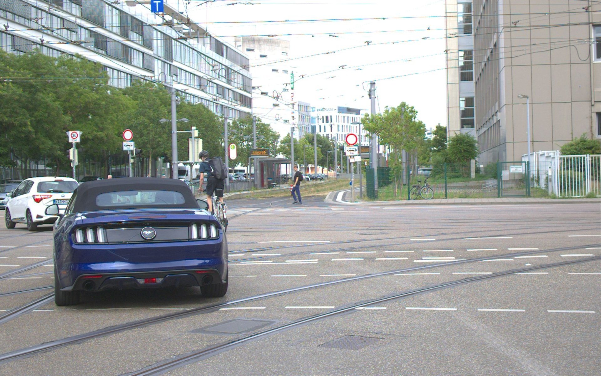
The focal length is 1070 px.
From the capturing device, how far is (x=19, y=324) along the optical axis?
10314 mm

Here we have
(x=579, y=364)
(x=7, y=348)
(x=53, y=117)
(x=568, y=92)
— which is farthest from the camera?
(x=53, y=117)

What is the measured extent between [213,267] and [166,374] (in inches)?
126

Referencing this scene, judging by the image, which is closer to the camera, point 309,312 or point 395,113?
point 309,312

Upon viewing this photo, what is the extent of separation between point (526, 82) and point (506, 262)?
169 feet

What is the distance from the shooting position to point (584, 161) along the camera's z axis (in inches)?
2074

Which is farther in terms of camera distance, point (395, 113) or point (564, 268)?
point (395, 113)

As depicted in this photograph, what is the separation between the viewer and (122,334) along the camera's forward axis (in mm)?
9528

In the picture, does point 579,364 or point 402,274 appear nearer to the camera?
point 579,364

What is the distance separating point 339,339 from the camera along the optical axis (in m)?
9.17

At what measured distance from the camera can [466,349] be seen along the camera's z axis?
8.65 metres

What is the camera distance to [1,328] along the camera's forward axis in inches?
396

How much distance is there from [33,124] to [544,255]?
193 feet

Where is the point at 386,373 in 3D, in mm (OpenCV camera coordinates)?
(641, 1363, 7797)

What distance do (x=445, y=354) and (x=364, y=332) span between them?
3.95 feet

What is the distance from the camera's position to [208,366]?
7934 millimetres

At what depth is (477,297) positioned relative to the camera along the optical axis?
11.8 metres

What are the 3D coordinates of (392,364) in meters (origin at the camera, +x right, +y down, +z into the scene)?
(0.71, 1.34, 8.07)

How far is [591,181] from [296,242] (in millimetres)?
32207

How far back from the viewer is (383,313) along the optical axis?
10.6m

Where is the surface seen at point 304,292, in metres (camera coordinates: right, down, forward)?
(0.07, 1.24, 12.46)

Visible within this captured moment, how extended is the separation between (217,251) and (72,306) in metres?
1.81

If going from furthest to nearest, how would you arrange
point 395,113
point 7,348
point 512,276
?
point 395,113 → point 512,276 → point 7,348
